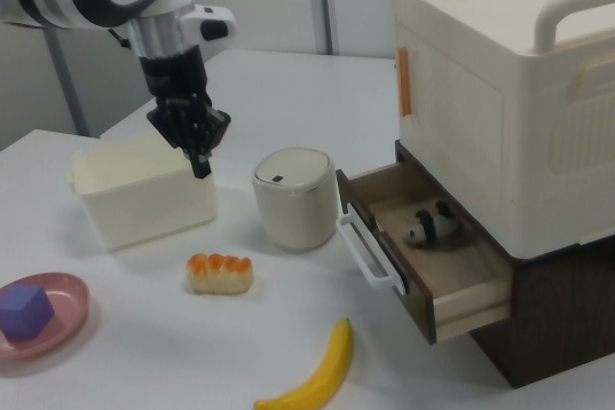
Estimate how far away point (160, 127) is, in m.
0.92
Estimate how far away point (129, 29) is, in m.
0.81
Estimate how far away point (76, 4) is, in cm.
70.1
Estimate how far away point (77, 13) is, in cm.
71.2
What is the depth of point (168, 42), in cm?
81.0
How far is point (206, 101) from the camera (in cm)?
87.3
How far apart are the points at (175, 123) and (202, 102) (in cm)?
5.4
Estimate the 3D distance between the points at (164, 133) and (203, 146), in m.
0.07
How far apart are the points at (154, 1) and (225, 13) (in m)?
0.09
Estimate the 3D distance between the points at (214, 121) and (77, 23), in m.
0.20
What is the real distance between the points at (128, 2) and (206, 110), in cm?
18.2
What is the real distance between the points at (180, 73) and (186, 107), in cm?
5.3
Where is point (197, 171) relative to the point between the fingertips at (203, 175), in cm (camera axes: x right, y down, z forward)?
-0.5, -0.5, -1.5
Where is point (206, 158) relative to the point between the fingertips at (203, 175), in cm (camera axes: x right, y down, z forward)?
0.7, -2.2, -1.9
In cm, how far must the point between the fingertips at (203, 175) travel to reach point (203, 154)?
4.0
